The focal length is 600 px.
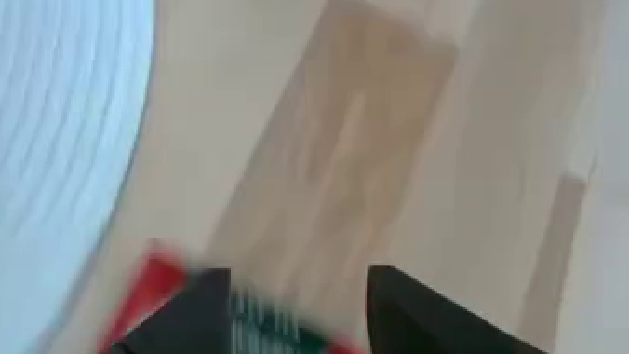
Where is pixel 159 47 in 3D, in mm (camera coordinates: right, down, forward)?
(-47, -39, 178)

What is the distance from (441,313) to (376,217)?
92mm

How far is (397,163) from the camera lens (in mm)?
184

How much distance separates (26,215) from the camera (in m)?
0.151

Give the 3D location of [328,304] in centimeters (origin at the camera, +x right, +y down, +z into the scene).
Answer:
(0.3, 3.5, 16.5)

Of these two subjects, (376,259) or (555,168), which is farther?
(555,168)

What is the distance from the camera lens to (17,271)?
14.6cm

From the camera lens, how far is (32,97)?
16.2 centimetres

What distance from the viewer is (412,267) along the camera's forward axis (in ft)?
0.572

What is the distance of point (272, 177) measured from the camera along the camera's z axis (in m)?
0.173

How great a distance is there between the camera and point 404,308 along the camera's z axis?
0.088 meters

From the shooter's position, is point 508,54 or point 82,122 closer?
point 82,122

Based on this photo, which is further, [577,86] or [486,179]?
[577,86]

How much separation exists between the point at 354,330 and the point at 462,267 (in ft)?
0.124

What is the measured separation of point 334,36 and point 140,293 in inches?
3.93

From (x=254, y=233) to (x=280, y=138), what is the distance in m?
0.030

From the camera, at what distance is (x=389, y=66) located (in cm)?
19.6

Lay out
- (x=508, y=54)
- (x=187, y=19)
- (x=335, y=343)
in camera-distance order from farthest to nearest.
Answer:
(x=508, y=54), (x=187, y=19), (x=335, y=343)

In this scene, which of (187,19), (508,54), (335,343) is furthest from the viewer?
(508,54)

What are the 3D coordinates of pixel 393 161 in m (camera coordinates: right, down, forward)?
(0.023, -0.005, 0.184)

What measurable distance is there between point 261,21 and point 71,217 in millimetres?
84

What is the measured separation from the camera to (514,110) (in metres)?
0.201

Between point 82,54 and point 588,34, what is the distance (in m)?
0.169
